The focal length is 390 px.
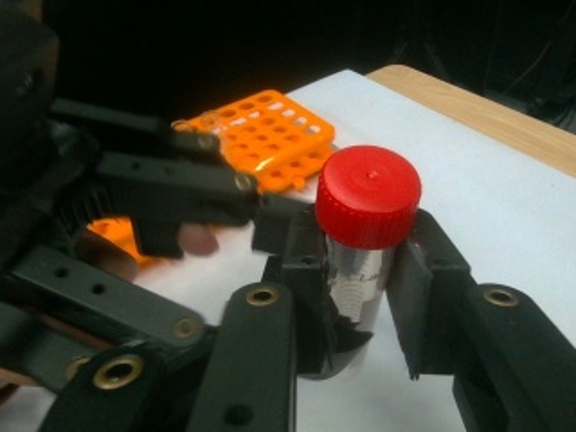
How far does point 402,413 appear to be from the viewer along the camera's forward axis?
8.89 inches

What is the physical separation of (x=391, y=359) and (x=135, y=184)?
19.8 cm

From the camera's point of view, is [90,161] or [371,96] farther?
[371,96]

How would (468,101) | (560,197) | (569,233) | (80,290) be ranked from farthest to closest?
1. (468,101)
2. (560,197)
3. (569,233)
4. (80,290)

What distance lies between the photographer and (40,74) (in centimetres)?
12.3

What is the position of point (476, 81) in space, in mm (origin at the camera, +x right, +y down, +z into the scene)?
(713, -510, 1425)

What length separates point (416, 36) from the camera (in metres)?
1.42

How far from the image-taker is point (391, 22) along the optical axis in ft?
4.75

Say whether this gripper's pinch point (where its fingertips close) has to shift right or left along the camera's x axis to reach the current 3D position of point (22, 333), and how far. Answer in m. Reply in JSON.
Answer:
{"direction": "left", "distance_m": 0.078}

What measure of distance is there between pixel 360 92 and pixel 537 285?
334mm

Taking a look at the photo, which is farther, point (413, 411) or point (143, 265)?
point (143, 265)

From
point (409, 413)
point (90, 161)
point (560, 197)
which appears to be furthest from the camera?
point (560, 197)

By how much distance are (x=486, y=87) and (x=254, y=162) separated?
1.40m

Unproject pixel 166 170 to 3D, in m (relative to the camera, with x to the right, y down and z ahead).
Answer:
(-0.037, -0.014, 0.125)

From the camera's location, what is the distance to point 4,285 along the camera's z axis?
0.326ft

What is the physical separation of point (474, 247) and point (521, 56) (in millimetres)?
1307

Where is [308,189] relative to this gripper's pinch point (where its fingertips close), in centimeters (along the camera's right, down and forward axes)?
(0.3, -3.2, 27.4)

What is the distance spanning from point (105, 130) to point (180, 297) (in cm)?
20.1

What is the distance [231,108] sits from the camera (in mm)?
427

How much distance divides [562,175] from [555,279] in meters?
0.13

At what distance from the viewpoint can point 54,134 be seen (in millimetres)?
126

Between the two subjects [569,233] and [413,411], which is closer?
[413,411]

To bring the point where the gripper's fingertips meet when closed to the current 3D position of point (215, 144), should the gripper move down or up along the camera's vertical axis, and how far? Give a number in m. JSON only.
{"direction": "up", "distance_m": 0.034}

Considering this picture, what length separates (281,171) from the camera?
0.38 metres

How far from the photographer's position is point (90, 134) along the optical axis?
0.13 metres

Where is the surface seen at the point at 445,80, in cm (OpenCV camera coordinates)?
(60.8, -52.5, 145.9)

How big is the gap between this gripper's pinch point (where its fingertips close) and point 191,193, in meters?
0.05
